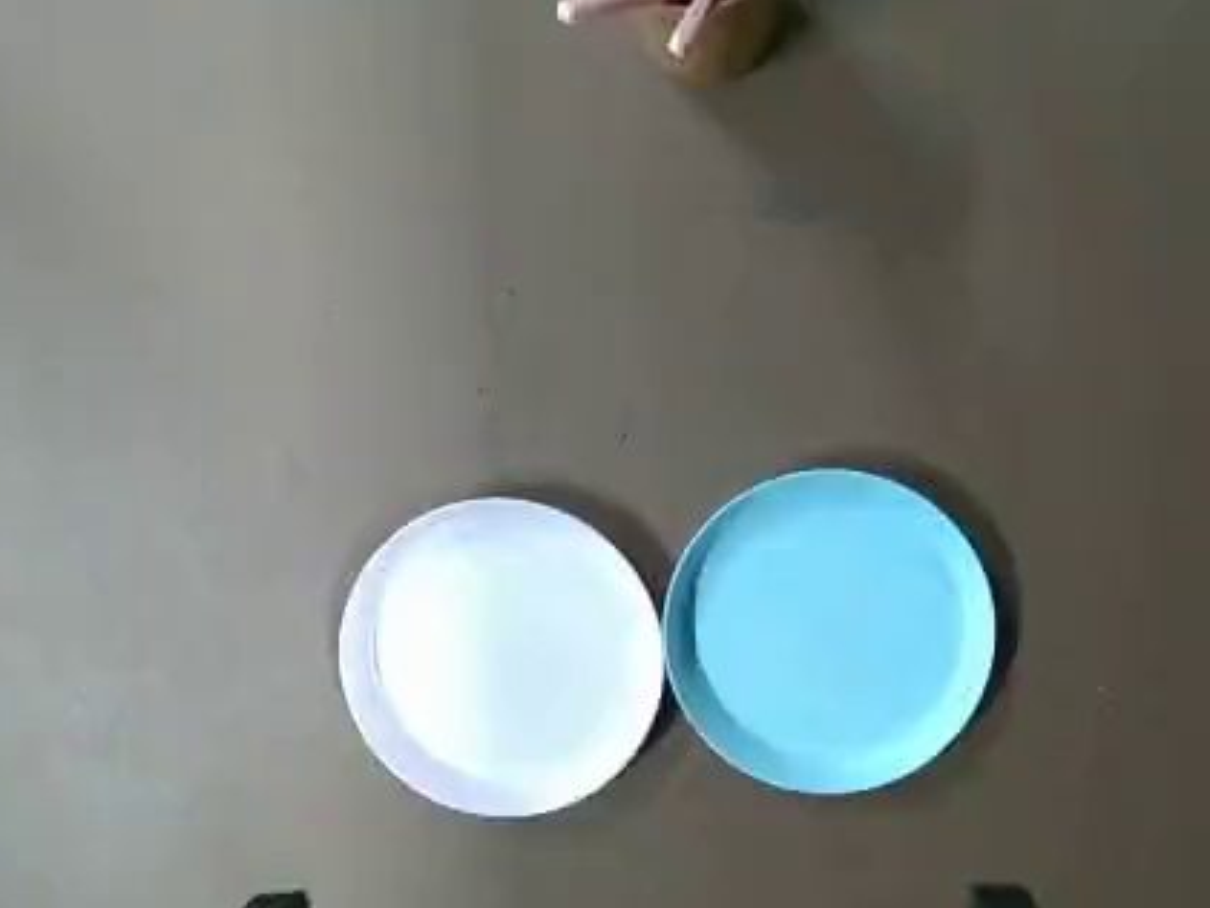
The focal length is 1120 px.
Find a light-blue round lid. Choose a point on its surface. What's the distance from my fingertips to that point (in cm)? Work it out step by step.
Where the fingertips would meet: at (649, 897), depth ~ 15.6 cm
Light-blue round lid: at (832, 604), depth ~ 62.9 cm
Ahead = object depth - fingertip depth = 62.9 - 15.6 = 47.3 cm
Right of the fingertips ~ 7.7 cm
Down from the fingertips ~ 0.0 cm
Total distance = sqrt(ahead**2 + right**2 + down**2) = sqrt(47.3**2 + 7.7**2 + 0.0**2) = 47.9 cm
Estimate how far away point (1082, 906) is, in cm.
64.7
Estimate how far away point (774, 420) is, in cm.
62.1
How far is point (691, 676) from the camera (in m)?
0.635
